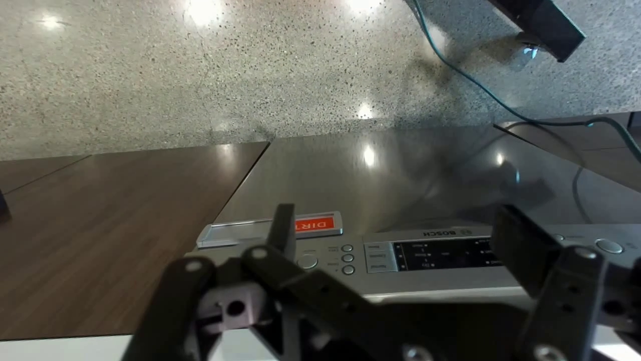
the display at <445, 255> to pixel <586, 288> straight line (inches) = 11.2
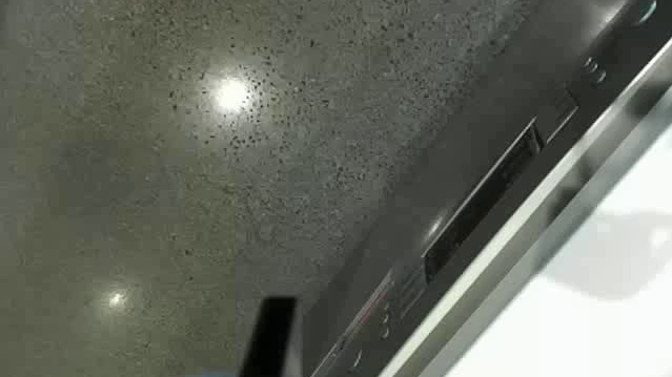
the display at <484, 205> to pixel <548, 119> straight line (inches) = 2.6
